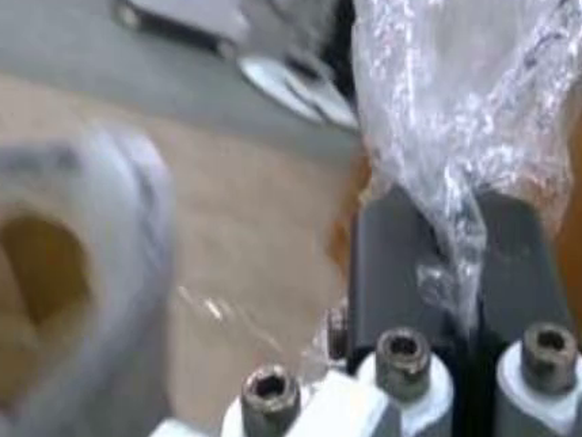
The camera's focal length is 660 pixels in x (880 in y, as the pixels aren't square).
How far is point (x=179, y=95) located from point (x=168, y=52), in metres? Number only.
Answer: 0.238
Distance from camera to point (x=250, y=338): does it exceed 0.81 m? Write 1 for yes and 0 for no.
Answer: 1
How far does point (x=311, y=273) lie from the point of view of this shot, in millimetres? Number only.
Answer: 1252
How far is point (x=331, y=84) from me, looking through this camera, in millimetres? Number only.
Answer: 2185
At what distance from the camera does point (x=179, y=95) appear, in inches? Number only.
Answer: 64.6
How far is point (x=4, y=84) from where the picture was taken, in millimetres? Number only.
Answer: 1328
